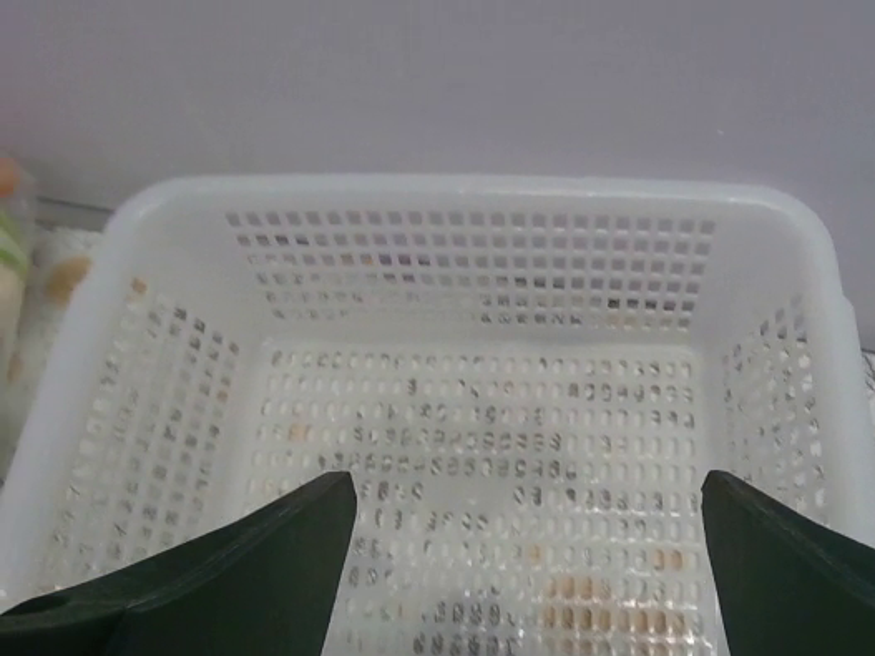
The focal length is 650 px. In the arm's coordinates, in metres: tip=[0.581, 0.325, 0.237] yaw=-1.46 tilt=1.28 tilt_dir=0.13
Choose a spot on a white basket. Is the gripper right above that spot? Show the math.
White basket: at (528, 359)
Going straight down, the gripper lands at: (550, 602)
Gap right in the picture: about -0.011 m
Gap up in the picture: about 0.141 m
Picture right, in the arm's axes = (cos(yaw), sin(yaw)) = (cos(-1.46), sin(-1.46)) = (0.111, -0.994)
Picture up, in the arm's axes = (-sin(yaw), cos(yaw)) = (0.994, 0.111)
Move = gap right * picture right + gap up * picture up = -0.011 * (0.111, -0.994) + 0.141 * (0.994, 0.111) = (0.139, 0.027) m
New position = tip + move = (0.581, 0.325) + (0.139, 0.027) = (0.720, 0.352) m
Length of the move = sqrt(0.139^2 + 0.027^2) = 0.142 m
Lined up (within 0.02 m)? 0.142 >= 0.02, so no
